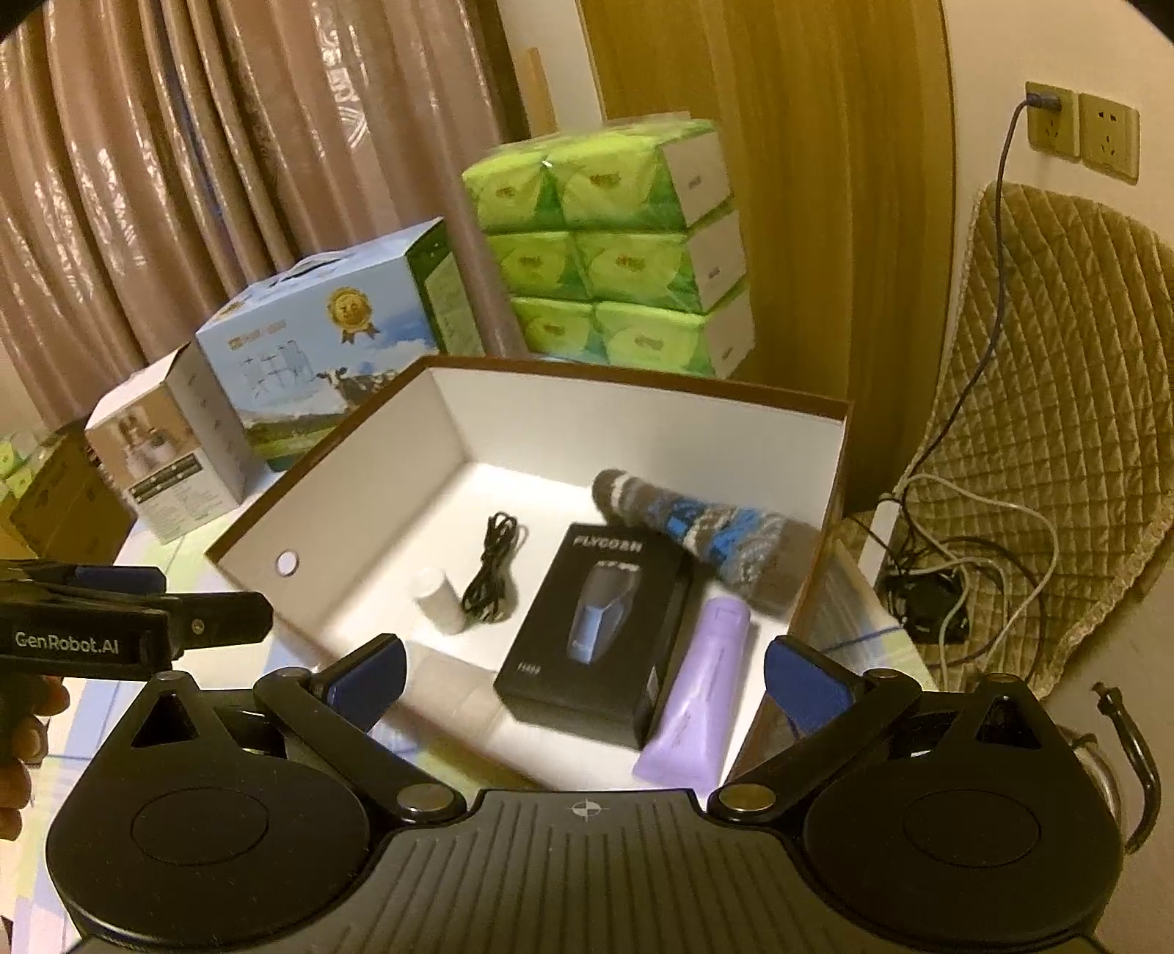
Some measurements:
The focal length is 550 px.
If you spun the picture half a turn, which of the slim lilac tube or the small white cylinder at <434, 594> would sit lower in the frame? the small white cylinder
If you cropped rows off the bottom of the photo one at a time, which of the small white cylinder at <434, 594> or the slim lilac tube would disappear first? the slim lilac tube
To drag the slim lilac tube away from the small white cylinder at <434, 594>, should I pull it leftward in the picture? no
If the small white cylinder at <434, 594> were exchanged with the slim lilac tube, would the small white cylinder at <434, 594> have to travel leftward in the camera's view? no
